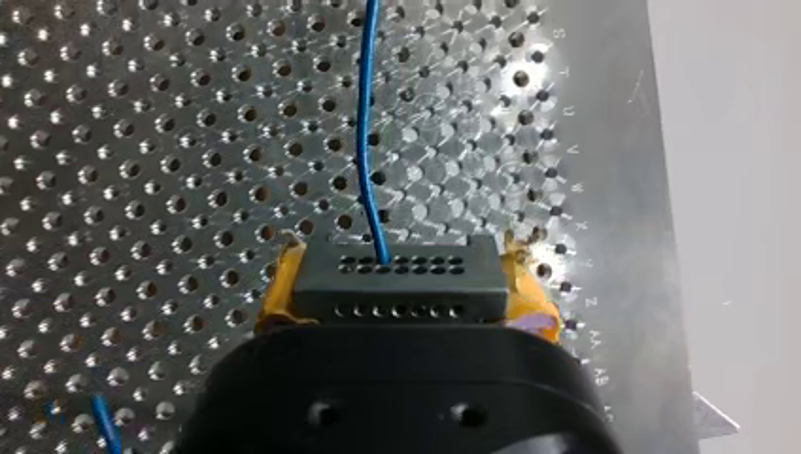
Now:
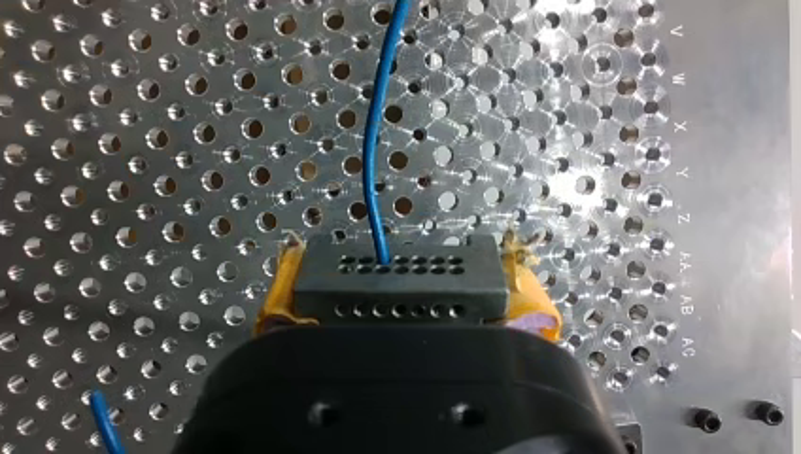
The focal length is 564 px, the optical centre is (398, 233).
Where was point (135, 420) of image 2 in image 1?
out of view
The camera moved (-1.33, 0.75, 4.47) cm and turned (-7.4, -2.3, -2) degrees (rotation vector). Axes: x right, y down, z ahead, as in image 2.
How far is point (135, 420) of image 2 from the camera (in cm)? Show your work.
Same point in image 1: out of view, so can't triangulate
Estimated depth: about 25.6 cm
